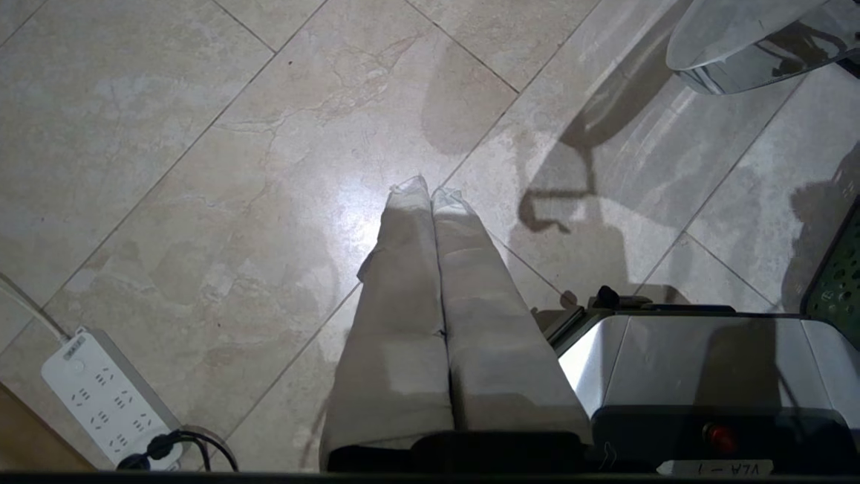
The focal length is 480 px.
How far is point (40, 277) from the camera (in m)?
0.73
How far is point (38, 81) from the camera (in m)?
0.75
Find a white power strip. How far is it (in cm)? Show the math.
Position in the image: (106, 398)
Edges: (64, 344), (147, 445)
Size in the image = √((147 - 64)² + (445 - 344)²) = 131 px
Actual size ≈ 19.1 cm
Depth = focal length · actual size / size in the image = 480 · 19.1 / 131 = 70.0 cm
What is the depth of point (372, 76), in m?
0.77
